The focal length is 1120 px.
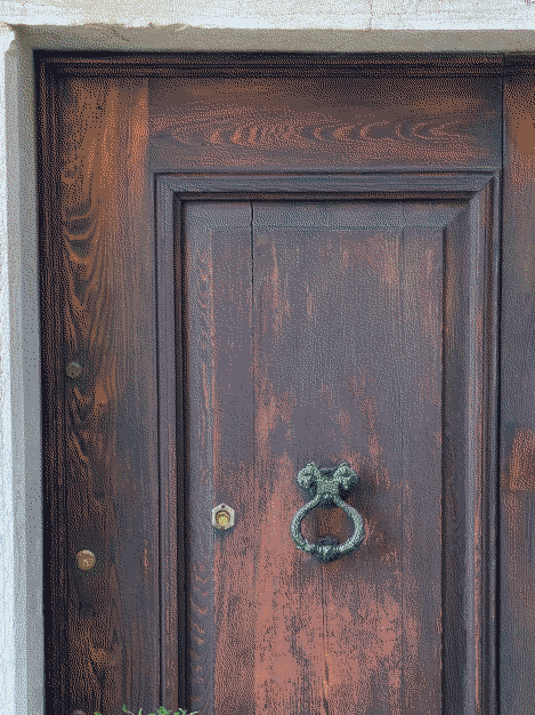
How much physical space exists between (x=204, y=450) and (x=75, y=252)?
1.81ft

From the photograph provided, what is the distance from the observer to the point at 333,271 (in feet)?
8.77

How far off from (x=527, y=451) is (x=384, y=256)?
1.88 ft

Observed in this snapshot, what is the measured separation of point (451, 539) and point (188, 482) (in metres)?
0.65

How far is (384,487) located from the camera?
8.73 feet

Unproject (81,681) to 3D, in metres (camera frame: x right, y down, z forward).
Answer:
(-0.45, 0.78, 2.65)

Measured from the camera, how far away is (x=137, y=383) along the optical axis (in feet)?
8.78

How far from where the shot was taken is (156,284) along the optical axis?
267 centimetres

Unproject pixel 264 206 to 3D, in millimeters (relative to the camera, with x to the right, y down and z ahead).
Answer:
(-7, -351, 2690)

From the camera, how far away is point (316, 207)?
8.80 ft

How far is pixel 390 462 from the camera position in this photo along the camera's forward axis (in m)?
2.66

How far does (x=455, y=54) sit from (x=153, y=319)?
0.92 metres

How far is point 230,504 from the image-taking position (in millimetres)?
2665

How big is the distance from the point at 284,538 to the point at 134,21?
1197 millimetres

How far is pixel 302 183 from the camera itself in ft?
8.74

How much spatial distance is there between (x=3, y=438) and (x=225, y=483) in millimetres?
534

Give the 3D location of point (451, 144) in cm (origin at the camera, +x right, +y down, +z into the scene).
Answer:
(43, -49, 266)

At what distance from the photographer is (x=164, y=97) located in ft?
8.80
